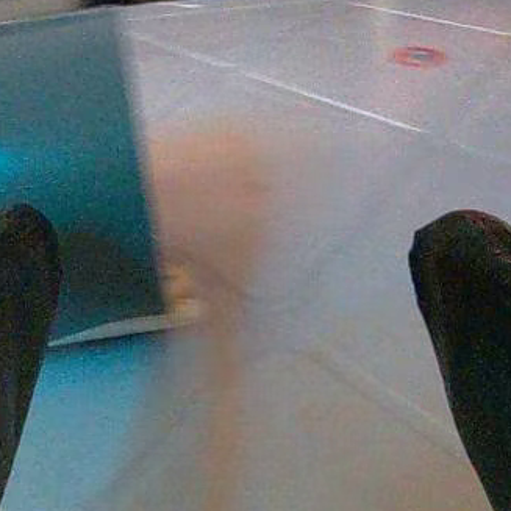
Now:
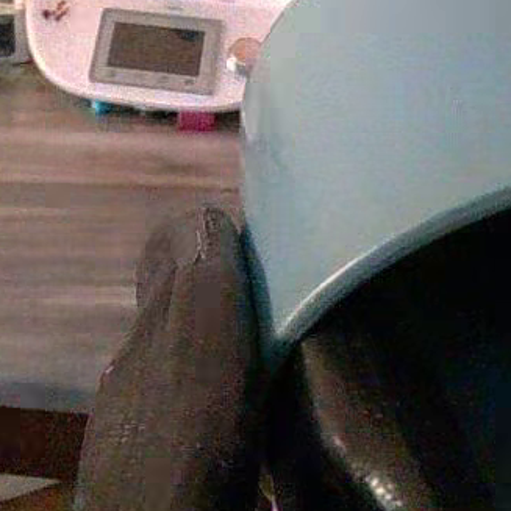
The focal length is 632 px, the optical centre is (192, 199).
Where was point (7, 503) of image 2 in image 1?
out of view
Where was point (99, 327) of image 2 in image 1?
out of view
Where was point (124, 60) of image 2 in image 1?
out of view
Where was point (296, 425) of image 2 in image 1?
on the gripper
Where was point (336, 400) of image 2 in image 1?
on the gripper
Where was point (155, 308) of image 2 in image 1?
on the gripper
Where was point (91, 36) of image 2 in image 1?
out of view
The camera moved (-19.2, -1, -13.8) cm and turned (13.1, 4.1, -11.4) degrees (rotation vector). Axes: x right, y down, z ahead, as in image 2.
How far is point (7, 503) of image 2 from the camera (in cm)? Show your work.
In image 1: out of view, so can't triangulate
Depth ≈ 69.1 cm
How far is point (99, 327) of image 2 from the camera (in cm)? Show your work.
In image 1: out of view, so can't triangulate
Depth ≈ 30.3 cm
